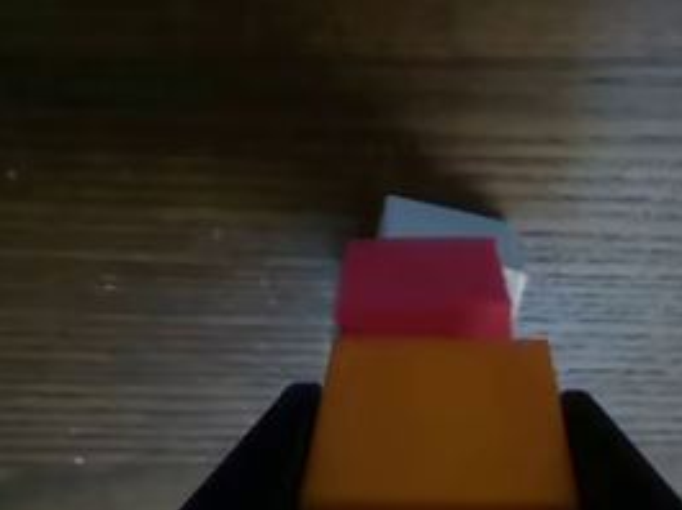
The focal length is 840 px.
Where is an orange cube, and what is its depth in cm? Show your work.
Position in the image: (436, 485)
Edges: (310, 464), (570, 464)
Apparent span = 570 − 310 = 260 px
Actual span ≈ 2.4 cm
Distance = focal length × actual span / apparent span = 840 × 2.4 / 260 = 7.8 cm
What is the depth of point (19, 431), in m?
0.177
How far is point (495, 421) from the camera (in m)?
0.082
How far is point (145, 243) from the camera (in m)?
0.169
